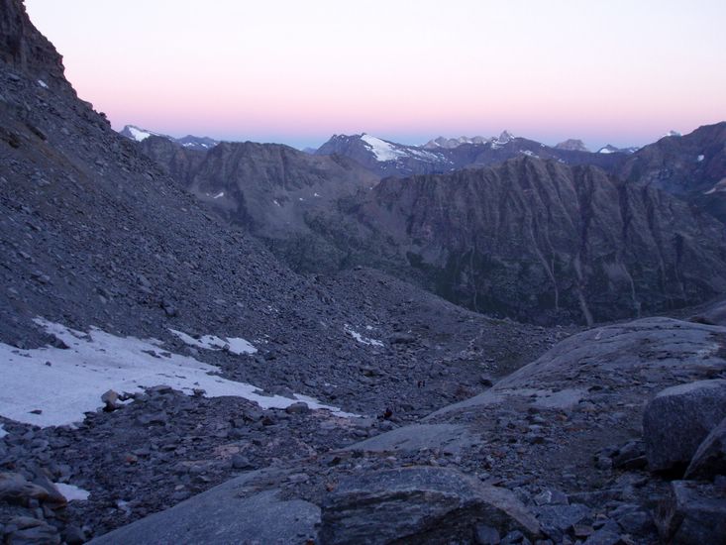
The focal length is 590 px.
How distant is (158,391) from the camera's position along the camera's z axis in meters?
19.3

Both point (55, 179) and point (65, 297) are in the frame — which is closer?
point (65, 297)

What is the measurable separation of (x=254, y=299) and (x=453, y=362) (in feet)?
43.2

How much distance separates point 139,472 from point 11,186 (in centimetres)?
2213

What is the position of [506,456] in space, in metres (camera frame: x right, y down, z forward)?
(2.66, 3.40, 10.96)

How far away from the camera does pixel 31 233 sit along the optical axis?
2675 centimetres

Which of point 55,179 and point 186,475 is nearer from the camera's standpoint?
point 186,475

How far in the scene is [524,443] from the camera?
457 inches

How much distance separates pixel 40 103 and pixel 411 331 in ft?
100

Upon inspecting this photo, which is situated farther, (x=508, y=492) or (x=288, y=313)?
(x=288, y=313)

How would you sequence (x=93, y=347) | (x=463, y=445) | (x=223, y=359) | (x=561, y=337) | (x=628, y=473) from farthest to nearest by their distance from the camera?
(x=561, y=337), (x=223, y=359), (x=93, y=347), (x=463, y=445), (x=628, y=473)

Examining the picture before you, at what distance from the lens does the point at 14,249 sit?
2458 cm

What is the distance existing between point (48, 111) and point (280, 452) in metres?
36.0

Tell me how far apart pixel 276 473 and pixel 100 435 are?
6.60m

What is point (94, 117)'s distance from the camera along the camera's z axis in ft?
149

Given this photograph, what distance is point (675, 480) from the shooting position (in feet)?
27.2

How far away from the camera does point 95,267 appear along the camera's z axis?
91.7ft

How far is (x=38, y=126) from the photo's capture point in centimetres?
3781

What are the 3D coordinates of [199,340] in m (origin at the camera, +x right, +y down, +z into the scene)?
(-7.58, 3.15, 27.45)

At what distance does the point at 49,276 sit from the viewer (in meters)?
24.4

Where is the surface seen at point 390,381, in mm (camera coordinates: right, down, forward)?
(1429, 5587, 30500)

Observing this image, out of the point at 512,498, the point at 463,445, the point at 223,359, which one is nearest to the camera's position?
the point at 512,498

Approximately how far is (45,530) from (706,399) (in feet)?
36.0
